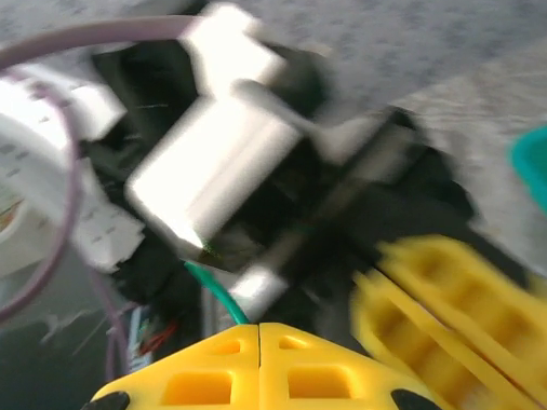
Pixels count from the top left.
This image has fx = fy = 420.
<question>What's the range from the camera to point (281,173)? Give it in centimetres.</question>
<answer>Roughly 10.4 cm</answer>
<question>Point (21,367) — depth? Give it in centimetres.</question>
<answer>Roughly 65.3 cm</answer>
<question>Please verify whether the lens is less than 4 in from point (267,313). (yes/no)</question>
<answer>No</answer>
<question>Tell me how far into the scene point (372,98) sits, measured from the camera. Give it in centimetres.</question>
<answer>Roughly 76.7 cm</answer>
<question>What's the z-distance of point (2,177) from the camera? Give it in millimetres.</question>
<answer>Roughly 389 mm</answer>
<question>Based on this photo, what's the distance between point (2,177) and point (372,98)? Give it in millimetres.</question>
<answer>Roughly 603 mm</answer>
